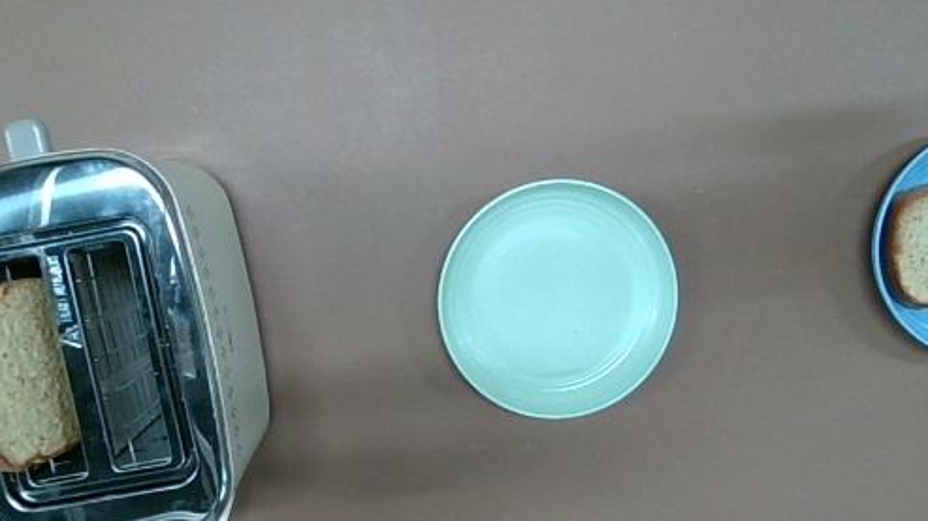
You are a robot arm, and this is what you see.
What's smaller in real life, the plate located at (560, 283) or the toast slice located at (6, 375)? Answer in JSON.
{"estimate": "toast slice"}
can you tell me if the plate located at (560, 283) is down or up from the toast slice in the picture? Answer in JSON.
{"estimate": "up"}
Direction check: does moving the plate located at (560, 283) to the toast slice mean going left or right in the image? Answer in JSON.
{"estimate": "left"}
Relative to the toaster located at (128, 236), how far left/right, up/down and forward/back is the plate located at (560, 283), using the camera's directions? Use cm. Count right and up and forward as positive. Answer in JSON.
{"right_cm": 29.5, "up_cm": -2.8, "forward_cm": 18.9}
Relative to where the toast slice is, is the plate located at (560, 283) closer to the lens or farther from it? Answer in JSON.
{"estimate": "farther"}
